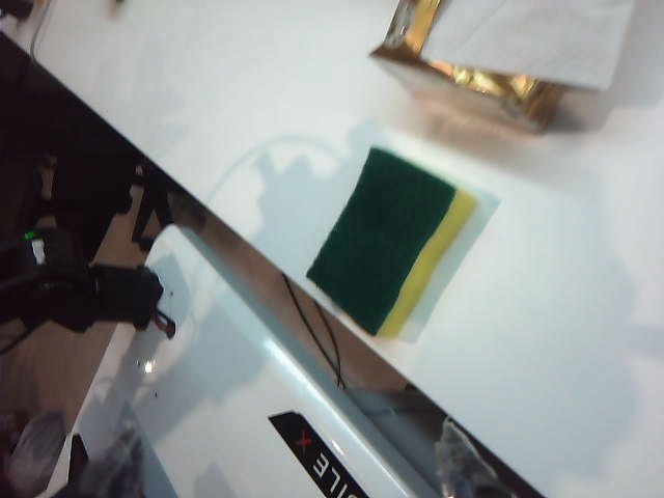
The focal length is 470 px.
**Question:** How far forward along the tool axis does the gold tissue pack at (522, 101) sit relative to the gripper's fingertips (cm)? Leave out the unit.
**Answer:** 16.5

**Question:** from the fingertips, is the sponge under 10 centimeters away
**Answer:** no

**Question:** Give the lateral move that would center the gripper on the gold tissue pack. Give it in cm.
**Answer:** 9.2 right

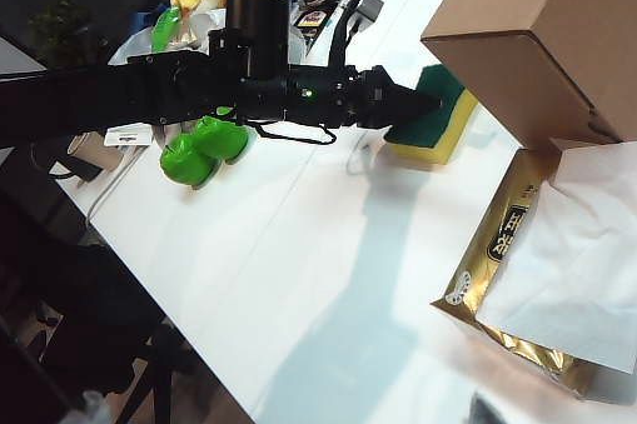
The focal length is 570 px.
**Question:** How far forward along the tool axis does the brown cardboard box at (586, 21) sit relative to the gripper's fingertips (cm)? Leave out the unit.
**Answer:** 24.3

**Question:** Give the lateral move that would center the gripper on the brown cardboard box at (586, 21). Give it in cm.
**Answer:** 13.1 right

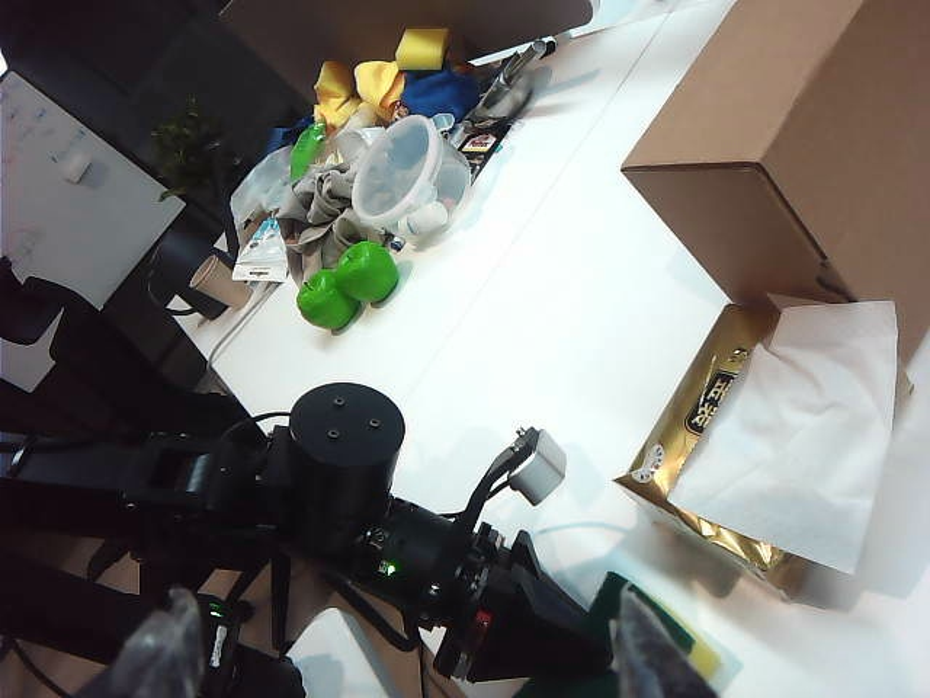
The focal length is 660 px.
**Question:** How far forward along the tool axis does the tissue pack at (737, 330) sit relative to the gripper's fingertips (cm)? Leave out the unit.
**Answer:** 27.4

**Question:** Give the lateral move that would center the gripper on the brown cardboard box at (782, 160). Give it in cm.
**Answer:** 13.7 right

